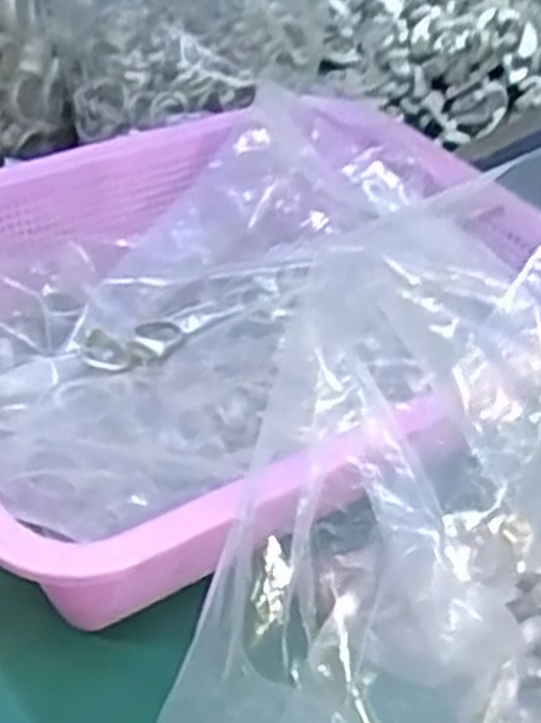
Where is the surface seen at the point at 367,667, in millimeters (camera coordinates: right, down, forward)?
(32, 100, 300)

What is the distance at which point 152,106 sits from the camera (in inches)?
21.73

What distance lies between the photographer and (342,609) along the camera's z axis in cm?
29.7

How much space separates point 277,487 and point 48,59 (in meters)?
0.363

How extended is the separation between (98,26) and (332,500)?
0.378 m

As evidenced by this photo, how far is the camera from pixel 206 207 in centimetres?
47.2

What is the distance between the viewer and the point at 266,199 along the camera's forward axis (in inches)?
18.35

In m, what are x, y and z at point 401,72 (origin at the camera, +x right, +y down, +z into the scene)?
(0.091, -0.198, 0.728)

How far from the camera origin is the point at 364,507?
30.3 cm

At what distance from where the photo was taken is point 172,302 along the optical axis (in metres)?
0.445

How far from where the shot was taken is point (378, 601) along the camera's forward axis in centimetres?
30.2

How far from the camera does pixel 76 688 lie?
324 millimetres

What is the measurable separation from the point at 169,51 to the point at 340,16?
282 mm

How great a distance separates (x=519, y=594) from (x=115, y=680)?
161 mm

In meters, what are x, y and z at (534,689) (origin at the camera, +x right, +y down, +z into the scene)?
(0.096, 0.119, 0.332)

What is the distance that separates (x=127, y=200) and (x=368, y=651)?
0.262m

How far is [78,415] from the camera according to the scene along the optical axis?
0.383 m
